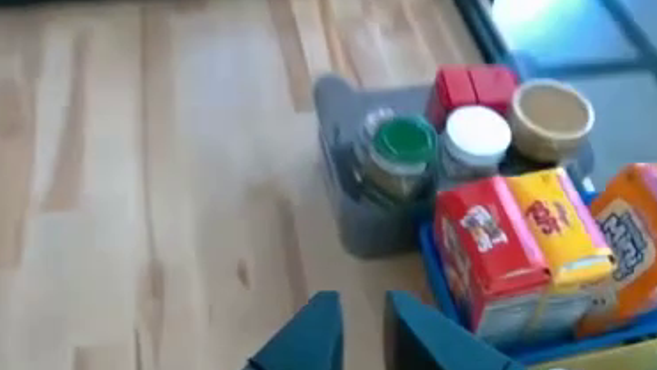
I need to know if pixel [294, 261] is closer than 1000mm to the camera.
yes
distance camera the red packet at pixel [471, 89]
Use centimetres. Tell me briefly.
The distance from the camera to the red packet at pixel [471, 89] is 46.7cm.
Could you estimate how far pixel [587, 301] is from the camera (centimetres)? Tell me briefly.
From the viewpoint of this photo, pixel [587, 301] is 36.1cm away.
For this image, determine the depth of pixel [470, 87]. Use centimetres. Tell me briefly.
From the lens, pixel [470, 87] is about 46.9cm away.
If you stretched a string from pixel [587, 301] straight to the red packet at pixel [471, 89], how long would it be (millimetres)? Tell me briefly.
The actual distance between pixel [587, 301] and the red packet at pixel [471, 89] is close to 190mm.
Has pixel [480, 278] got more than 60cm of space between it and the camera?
no
